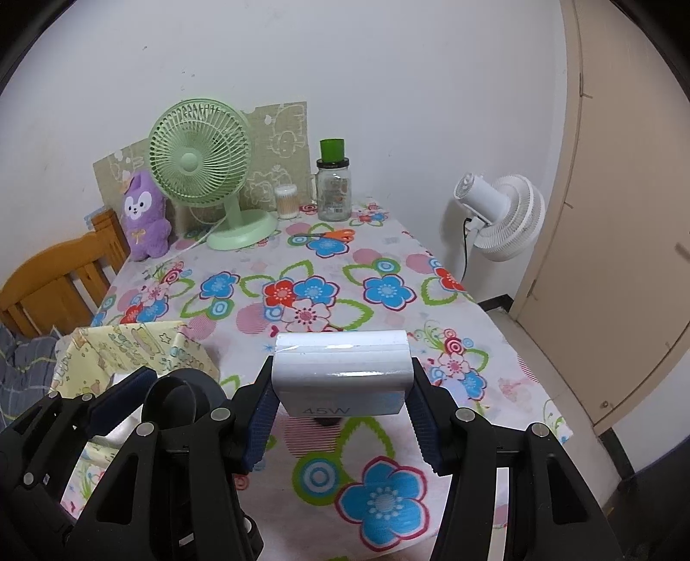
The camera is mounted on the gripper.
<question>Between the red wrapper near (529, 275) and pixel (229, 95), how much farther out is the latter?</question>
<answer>This photo doesn't show any red wrapper.</answer>
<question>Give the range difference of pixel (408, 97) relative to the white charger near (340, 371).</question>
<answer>45.6 centimeters</answer>
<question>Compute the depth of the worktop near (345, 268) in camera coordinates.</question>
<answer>45.2 centimeters</answer>
